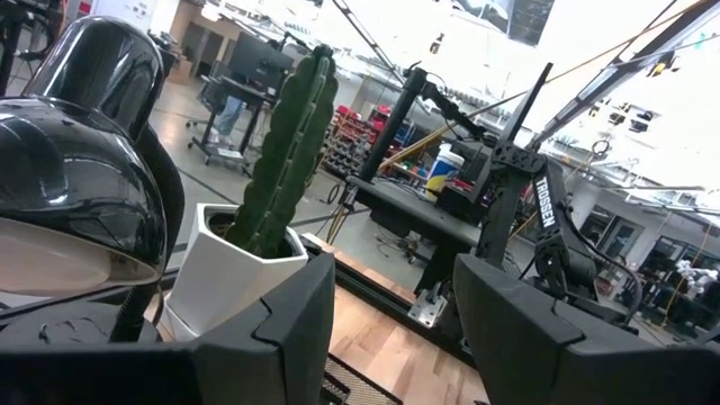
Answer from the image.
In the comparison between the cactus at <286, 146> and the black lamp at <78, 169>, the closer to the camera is the black lamp.
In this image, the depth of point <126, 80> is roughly 0.208 m.
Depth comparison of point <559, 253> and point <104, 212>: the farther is point <559, 253>.
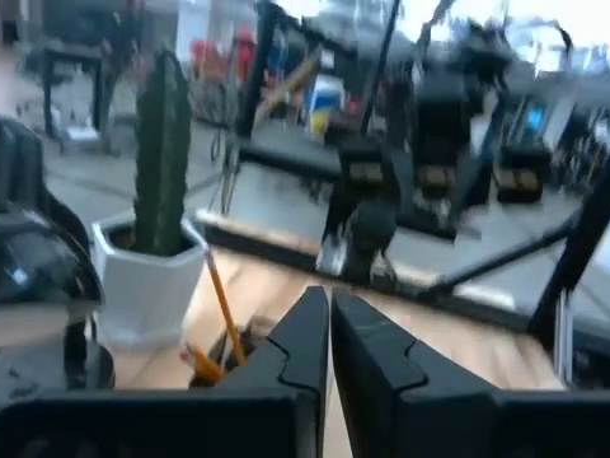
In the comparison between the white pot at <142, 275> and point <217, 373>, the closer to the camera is point <217, 373>.
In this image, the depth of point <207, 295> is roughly 0.715 m.
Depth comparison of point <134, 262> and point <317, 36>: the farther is point <317, 36>.
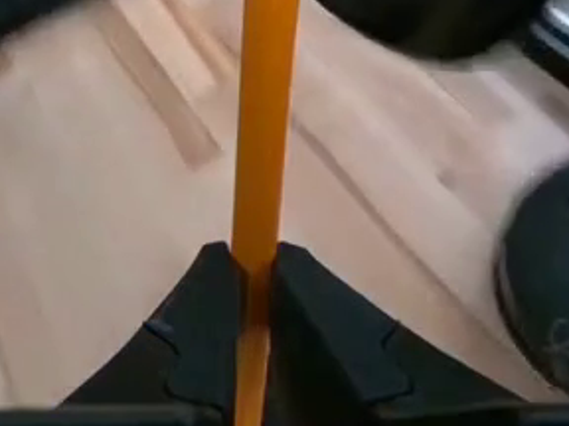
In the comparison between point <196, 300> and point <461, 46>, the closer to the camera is point <196, 300>.
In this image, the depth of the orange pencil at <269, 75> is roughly 0.086 m.
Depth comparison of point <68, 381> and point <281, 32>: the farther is point <68, 381>.
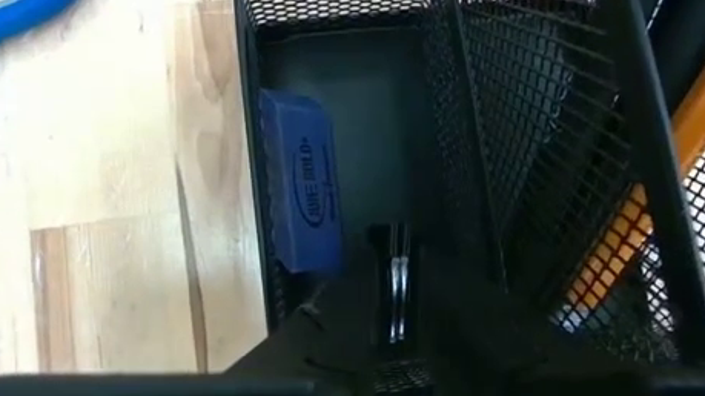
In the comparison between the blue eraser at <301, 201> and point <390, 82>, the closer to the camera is the blue eraser at <301, 201>.
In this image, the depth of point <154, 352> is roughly 0.145 m.
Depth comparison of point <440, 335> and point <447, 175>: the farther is point <447, 175>.
